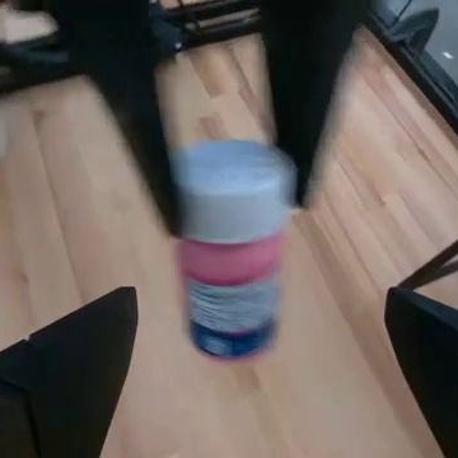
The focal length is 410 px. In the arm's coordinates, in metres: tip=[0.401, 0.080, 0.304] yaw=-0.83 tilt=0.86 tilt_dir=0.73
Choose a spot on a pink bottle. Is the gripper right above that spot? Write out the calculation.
Pink bottle: at (234, 173)
Going straight down, the gripper lands at: (254, 341)
Gap right in the image ~ -0.009 m
Gap up in the image ~ 0.036 m
Image right, in the arm's axes = (cos(yaw), sin(yaw)) = (cos(-0.83), sin(-0.83)) = (0.675, -0.738)
Image up, in the arm's axes = (-sin(yaw), cos(yaw)) = (0.738, 0.675)
Move = gap right * image right + gap up * image up = -0.009 * (0.675, -0.738) + 0.036 * (0.738, 0.675) = (0.020, 0.031) m
Target = tip + move = (0.401, 0.080) + (0.020, 0.031) = (0.421, 0.111) m
Distance to move = sqrt(0.020**2 + 0.031**2) = 0.037 m
Lined up (within 0.02 m)? 0.037 >= 0.02, so no
